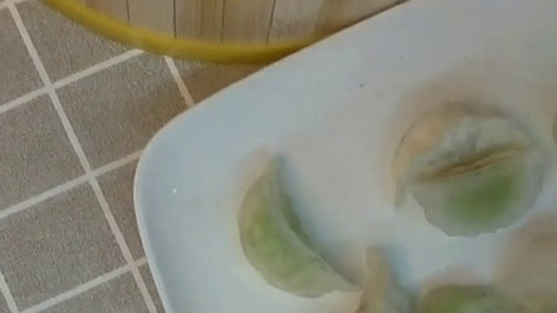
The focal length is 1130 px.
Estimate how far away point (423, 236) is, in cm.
42.6
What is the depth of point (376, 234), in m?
0.426
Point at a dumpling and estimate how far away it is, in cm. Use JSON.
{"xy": [273, 239], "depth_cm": 40.4}
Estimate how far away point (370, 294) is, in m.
0.411
